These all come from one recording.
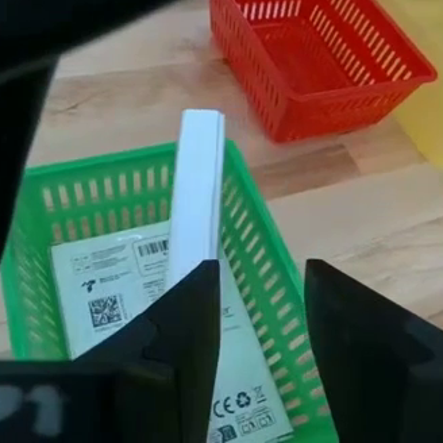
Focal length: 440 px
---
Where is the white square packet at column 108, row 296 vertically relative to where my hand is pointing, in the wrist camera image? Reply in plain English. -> Should be 4.8 centimetres down.
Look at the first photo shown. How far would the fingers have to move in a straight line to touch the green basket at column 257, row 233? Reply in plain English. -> 9.5 centimetres, roughly.
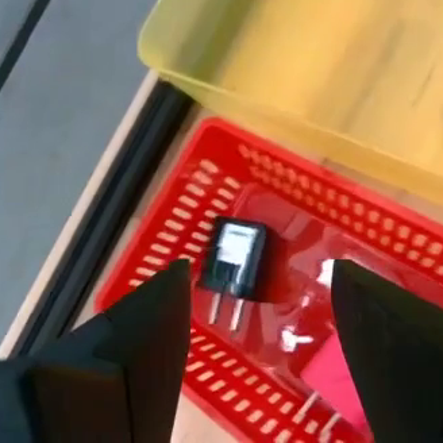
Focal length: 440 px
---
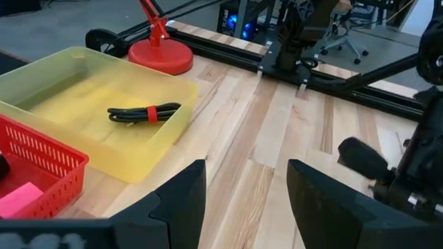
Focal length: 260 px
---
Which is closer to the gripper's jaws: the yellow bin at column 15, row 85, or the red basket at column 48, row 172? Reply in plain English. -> Should be the red basket.
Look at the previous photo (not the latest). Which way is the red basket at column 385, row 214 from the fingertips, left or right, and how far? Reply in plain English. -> Probably 5.4 centimetres to the right.
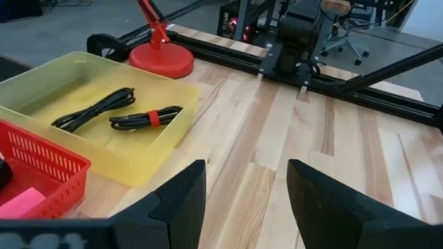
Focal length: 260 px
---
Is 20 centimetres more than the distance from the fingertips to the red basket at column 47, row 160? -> no
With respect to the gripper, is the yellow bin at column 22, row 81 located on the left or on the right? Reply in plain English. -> The answer is left.
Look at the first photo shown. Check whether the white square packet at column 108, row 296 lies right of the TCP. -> no
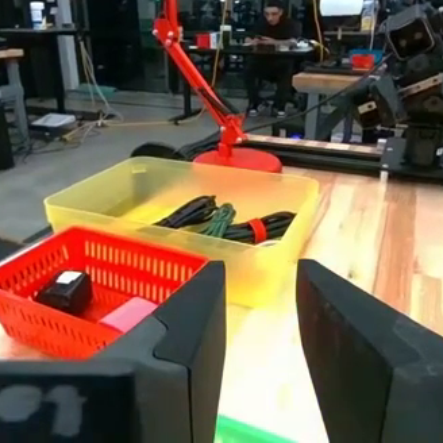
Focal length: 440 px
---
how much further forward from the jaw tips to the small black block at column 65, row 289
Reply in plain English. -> 21.5 centimetres or so.
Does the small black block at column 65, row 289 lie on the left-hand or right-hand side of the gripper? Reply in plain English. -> Left, that's it.
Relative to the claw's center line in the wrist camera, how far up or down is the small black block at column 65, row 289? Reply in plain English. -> Nudge it 13.2 centimetres down.
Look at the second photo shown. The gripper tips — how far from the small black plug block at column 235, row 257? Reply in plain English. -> That's about 10.5 centimetres.
